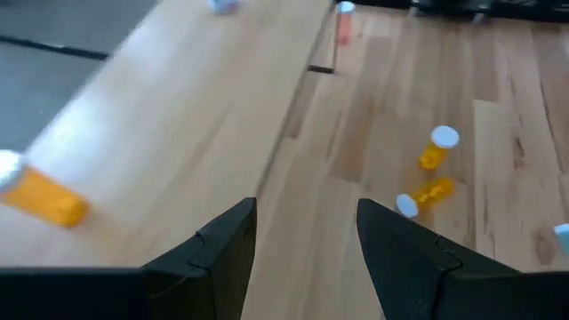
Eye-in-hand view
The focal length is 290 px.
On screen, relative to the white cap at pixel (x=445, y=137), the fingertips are lower.
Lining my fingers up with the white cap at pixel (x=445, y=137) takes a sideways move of 16.2 cm right.
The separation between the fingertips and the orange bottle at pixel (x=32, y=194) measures 16.4 cm.
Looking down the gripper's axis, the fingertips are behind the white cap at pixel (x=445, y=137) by 20.6 cm.
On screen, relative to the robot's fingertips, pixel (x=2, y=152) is higher.
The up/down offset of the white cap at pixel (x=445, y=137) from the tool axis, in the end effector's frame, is 2.5 cm down.
